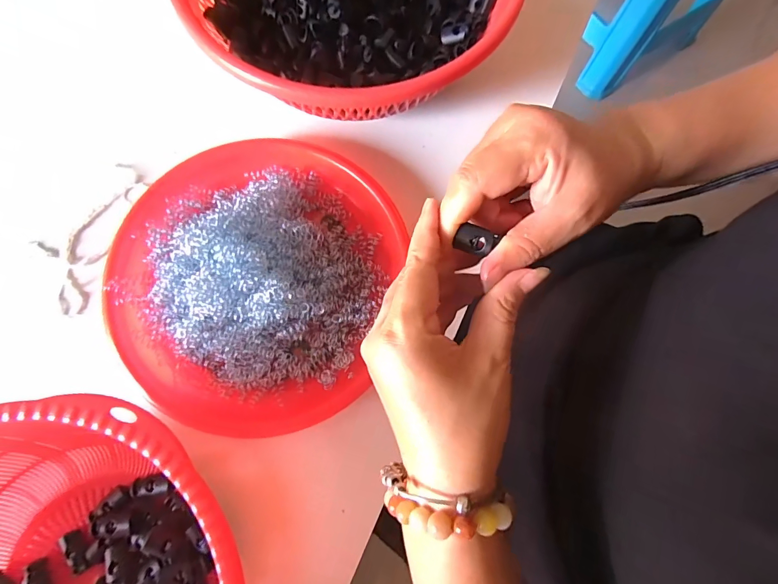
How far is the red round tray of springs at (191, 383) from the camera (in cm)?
29.8
